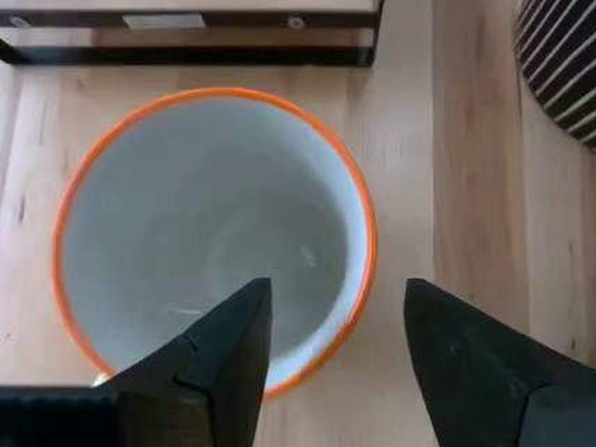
What's the camera's distance to the spot at [166, 41], in centimeters? Roughly is fine. Number only.
24

In this image, is the black frame bar @ [163, 22] over 50 cm away from the camera?
no

From where this photo was taken, how far away is the spot at [224, 382], in centimeters? Roughly is fine. Number only.
6

The spot at [478, 138] — depth, in centimeters? Roughly is fine. Number only.
22

Estimate the camera's range to the spot at [589, 199]. Give it in centimeters. Roughly is fine. Number only.
21

